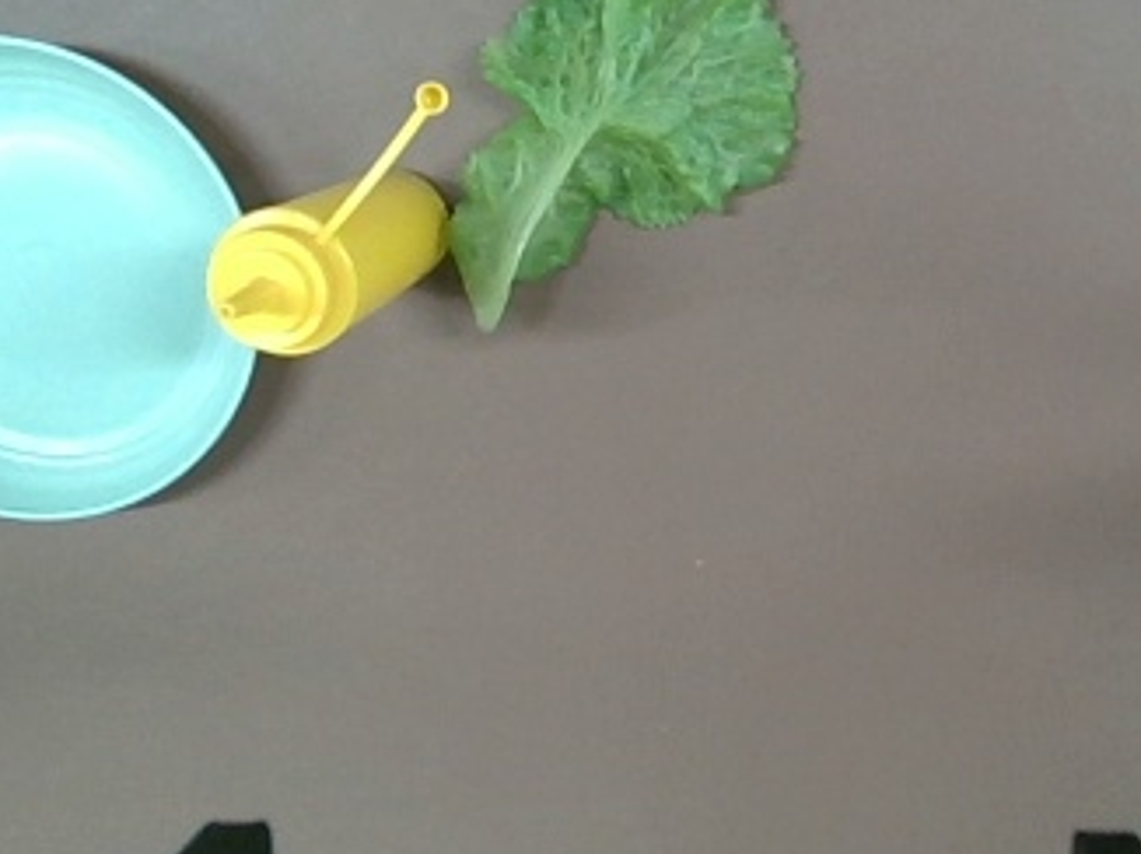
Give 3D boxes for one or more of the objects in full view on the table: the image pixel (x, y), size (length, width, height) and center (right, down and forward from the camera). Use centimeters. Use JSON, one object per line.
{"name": "yellow squeeze bottle", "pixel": [288, 278], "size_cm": [7.7, 4.7, 15.6], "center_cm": [-6.6, -7.7, 49.9]}

